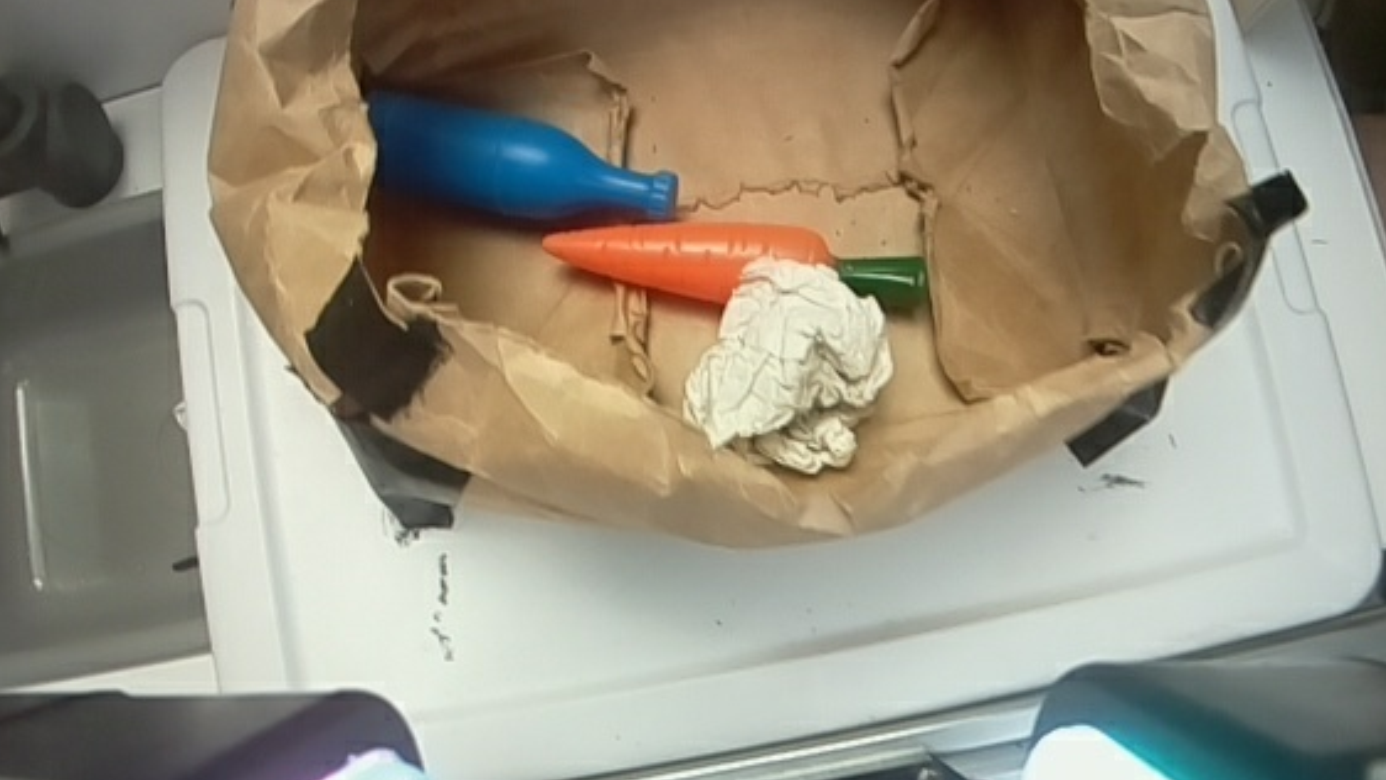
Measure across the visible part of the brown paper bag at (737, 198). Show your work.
True size ≈ 24.2 cm
Edges: (215, 198), (1226, 198)
Size in the image = 1226 - 215 = 1011 px
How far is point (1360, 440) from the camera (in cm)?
27.8
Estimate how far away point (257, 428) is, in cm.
29.2
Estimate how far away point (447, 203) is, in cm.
28.2
